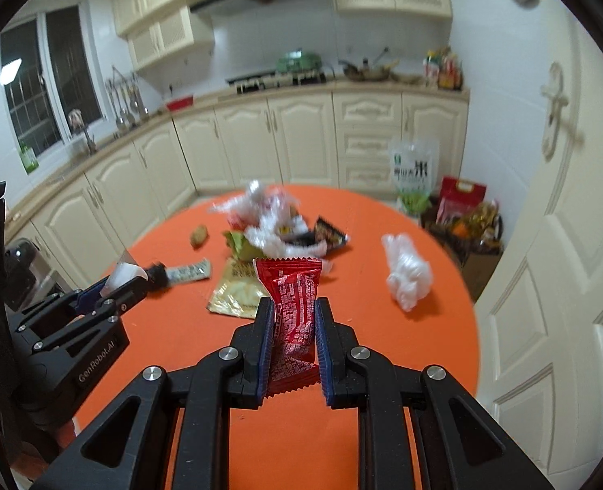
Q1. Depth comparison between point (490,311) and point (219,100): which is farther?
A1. point (219,100)

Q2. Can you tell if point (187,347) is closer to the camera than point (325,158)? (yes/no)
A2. yes

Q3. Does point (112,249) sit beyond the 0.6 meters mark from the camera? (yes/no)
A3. yes

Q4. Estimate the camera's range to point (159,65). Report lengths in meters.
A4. 1.62

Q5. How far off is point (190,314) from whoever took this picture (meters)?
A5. 0.27

